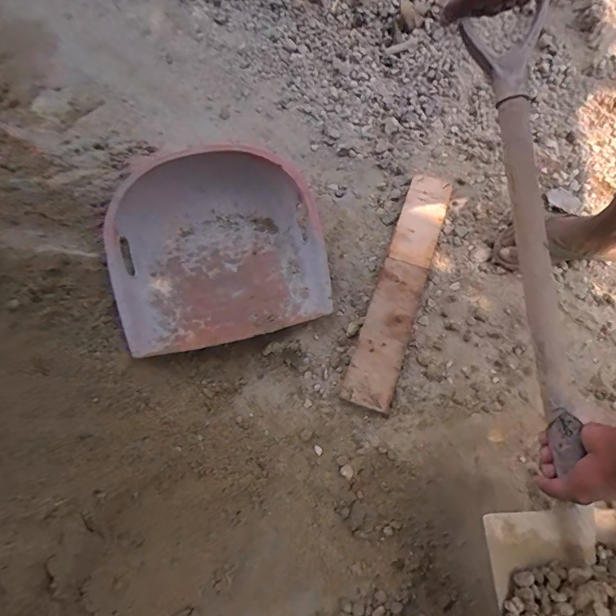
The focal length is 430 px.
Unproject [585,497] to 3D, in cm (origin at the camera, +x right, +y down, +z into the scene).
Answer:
(31.6, 21.5, 48.3)

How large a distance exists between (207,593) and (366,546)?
10.27 inches

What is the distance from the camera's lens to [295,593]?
678 mm

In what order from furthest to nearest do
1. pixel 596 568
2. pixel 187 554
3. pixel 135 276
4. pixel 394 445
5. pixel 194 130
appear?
pixel 194 130 → pixel 135 276 → pixel 394 445 → pixel 187 554 → pixel 596 568

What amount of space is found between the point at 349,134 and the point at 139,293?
62.4 centimetres

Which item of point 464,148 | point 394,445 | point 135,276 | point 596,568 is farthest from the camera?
point 464,148

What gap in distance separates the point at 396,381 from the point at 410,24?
89.7cm

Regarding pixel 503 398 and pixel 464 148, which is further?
pixel 464 148

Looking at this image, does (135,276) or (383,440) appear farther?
(135,276)

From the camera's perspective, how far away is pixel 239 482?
712 mm

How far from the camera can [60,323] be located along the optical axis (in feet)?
2.536

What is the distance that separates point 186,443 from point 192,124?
81.5cm

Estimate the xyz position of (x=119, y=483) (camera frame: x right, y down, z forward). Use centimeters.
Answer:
(-28.7, 26.7, 64.9)

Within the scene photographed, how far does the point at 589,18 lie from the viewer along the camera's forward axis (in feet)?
2.946

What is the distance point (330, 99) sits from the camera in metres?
1.083

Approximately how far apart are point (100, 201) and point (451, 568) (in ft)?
3.249

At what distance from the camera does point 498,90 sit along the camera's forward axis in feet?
1.853

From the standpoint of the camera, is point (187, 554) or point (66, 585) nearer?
point (66, 585)

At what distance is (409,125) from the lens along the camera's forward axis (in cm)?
101.3

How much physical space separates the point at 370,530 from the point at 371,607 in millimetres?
105

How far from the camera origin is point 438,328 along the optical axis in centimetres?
83.2

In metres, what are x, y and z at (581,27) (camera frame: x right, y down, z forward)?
(0.583, -0.599, 0.907)

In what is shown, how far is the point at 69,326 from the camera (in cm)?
77.7
